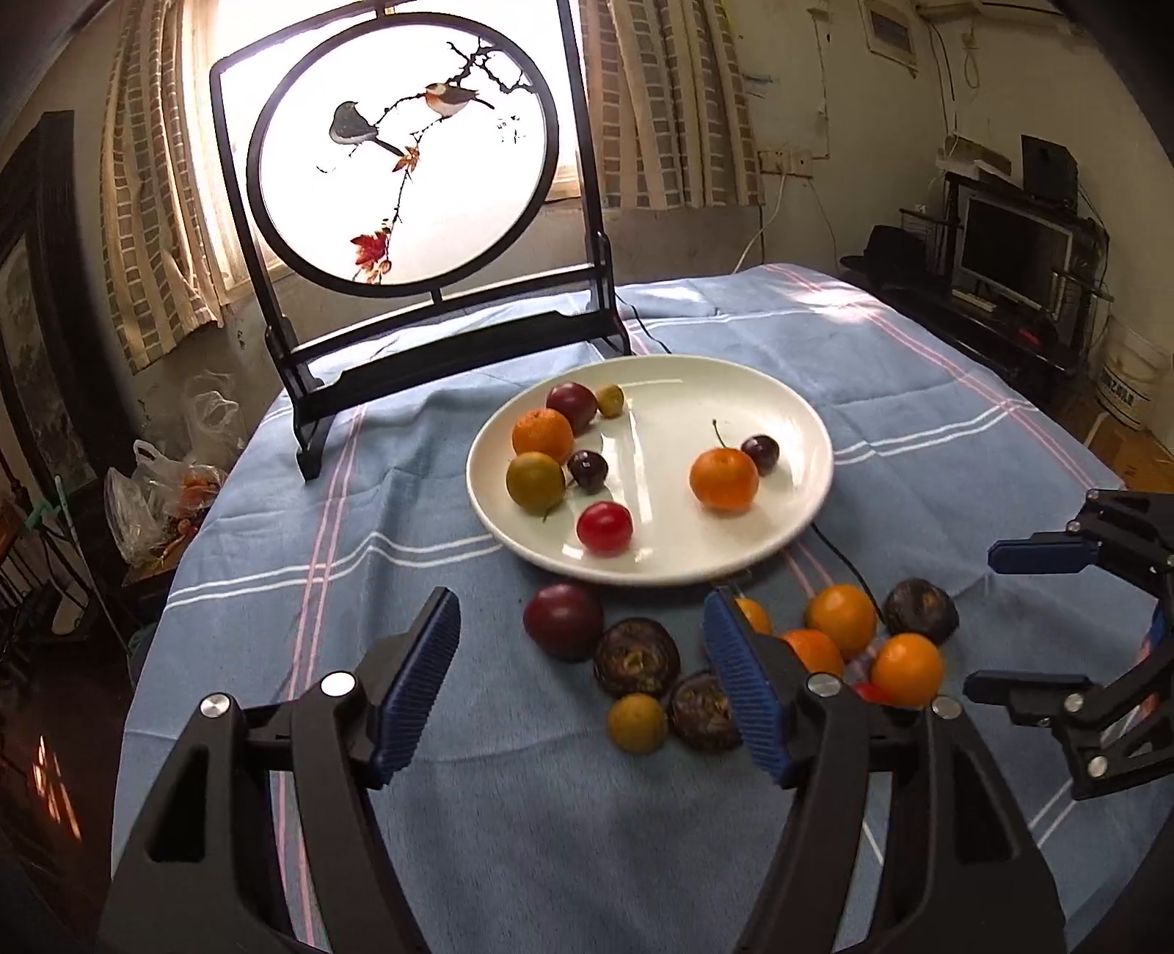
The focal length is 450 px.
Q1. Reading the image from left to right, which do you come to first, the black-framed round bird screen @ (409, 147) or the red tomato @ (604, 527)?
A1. the black-framed round bird screen

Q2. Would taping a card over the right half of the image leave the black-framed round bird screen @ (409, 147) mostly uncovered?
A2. yes

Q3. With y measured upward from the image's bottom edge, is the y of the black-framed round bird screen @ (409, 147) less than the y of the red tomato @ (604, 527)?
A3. no

